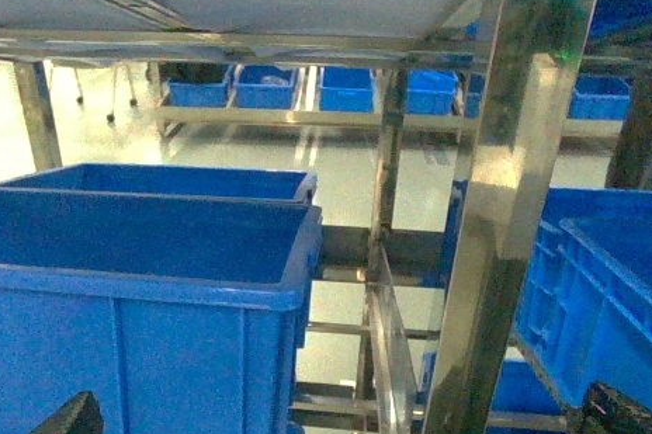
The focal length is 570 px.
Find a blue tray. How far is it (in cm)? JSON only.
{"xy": [120, 179], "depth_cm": 109.0}
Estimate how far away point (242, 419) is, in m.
0.453
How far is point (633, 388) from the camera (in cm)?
46.2
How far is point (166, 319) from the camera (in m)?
0.432
